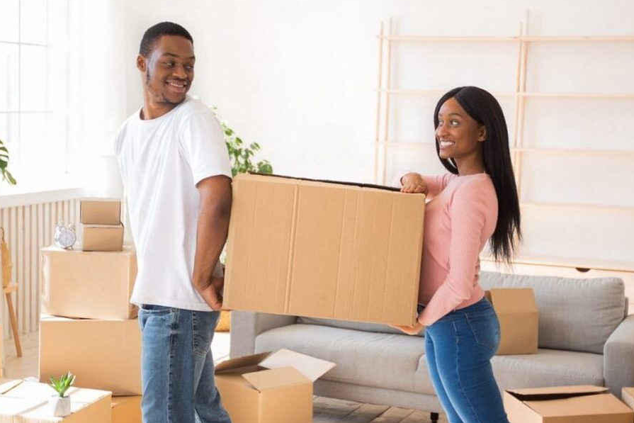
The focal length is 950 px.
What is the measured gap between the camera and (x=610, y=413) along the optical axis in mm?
3234

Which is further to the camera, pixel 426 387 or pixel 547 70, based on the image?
pixel 547 70

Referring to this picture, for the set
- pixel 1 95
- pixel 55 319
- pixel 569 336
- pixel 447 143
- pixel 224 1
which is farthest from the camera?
pixel 224 1

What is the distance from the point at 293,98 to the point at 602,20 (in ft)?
6.99

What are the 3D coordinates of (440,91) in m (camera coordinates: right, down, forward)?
(0.82, -0.80, 6.38)

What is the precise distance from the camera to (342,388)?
13.4 feet

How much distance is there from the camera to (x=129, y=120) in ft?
8.05

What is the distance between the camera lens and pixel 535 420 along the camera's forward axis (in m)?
3.22

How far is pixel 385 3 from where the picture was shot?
21.3ft

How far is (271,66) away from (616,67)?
235cm

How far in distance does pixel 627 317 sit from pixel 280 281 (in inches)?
92.2

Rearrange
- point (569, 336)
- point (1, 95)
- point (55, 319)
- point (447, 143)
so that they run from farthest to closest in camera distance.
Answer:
point (1, 95) > point (569, 336) > point (55, 319) > point (447, 143)

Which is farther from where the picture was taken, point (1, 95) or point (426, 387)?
point (1, 95)

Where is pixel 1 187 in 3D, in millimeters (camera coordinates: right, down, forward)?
(-1926, -147, 5747)

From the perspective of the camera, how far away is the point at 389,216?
2.21 meters

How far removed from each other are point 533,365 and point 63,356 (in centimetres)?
180

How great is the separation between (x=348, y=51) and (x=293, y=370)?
10.8 feet

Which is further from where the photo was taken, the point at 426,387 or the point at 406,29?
the point at 406,29

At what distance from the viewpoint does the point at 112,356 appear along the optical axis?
3.40 metres

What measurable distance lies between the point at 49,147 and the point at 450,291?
185 inches

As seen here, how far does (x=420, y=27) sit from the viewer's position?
21.0 feet

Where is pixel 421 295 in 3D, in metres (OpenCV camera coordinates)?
(0.26, 0.21, 2.32)

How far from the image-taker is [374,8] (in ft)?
21.4
